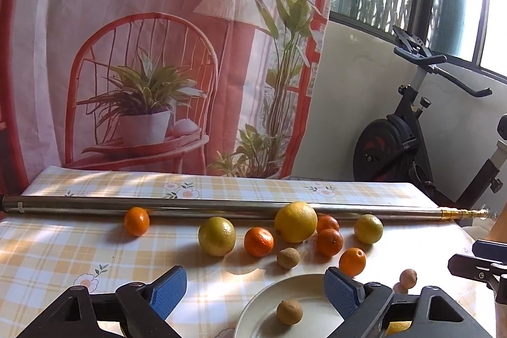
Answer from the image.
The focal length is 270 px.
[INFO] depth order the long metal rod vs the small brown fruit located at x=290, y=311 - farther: the long metal rod
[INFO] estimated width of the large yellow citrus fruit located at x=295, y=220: 6.0cm
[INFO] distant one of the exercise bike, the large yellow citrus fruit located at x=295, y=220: the exercise bike
